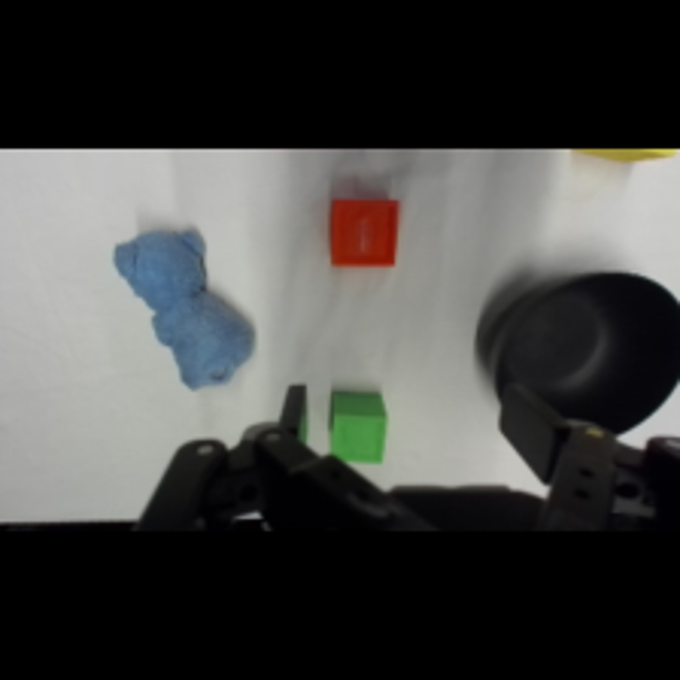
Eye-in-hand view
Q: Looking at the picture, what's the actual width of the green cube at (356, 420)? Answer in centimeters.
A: 5.6
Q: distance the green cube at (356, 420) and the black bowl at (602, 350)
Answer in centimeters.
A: 27.2
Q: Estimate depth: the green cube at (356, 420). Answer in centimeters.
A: 37.7
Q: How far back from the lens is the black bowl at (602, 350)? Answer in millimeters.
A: 390
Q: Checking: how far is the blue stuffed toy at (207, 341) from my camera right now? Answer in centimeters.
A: 33.8
